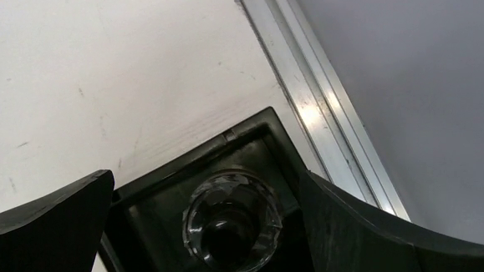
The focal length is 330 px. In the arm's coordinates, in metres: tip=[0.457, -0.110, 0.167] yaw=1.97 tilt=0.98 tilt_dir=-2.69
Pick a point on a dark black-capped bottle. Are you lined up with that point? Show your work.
Dark black-capped bottle: pixel (231, 224)
Going straight down, the gripper lands at: (215, 176)
Error right in the image ≈ 0.011 m
Error up in the image ≈ -0.023 m
Image right, in the arm's axes = (cos(yaw), sin(yaw)) = (cos(1.97), sin(1.97)) = (-0.389, 0.921)
Image up, in the arm's axes = (-sin(yaw), cos(yaw)) = (-0.921, -0.389)
Move = error right · image right + error up · image up = 0.011 · (-0.389, 0.921) + (-0.023) · (-0.921, -0.389) = (0.017, 0.019) m
Goal = tip + move = (0.457, -0.110) + (0.017, 0.019) = (0.474, -0.091) m
Length of the move = √(0.017² + 0.019²) = 0.025 m
Lined up (within 0.02 m)? 0.025 ≥ 0.02, so no
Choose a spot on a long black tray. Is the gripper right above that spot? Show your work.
Long black tray: pixel (227, 133)
Going straight down, the gripper lands at: (215, 176)
Error right in the image ≈ 0.006 m
Error up in the image ≈ 0.029 m
Image right, in the arm's axes = (cos(yaw), sin(yaw)) = (cos(1.97), sin(1.97)) = (-0.389, 0.921)
Image up, in the arm's axes = (-sin(yaw), cos(yaw)) = (-0.921, -0.389)
Move = error right · image right + error up · image up = 0.006 · (-0.389, 0.921) + 0.029 · (-0.921, -0.389) = (-0.029, -0.006) m
Goal = tip + move = (0.457, -0.110) + (-0.029, -0.006) = (0.428, -0.116) m
Length of the move = √((-0.029)² + (-0.006)²) = 0.030 m
Lined up (within 0.02 m)? 0.030 ≥ 0.02, so no
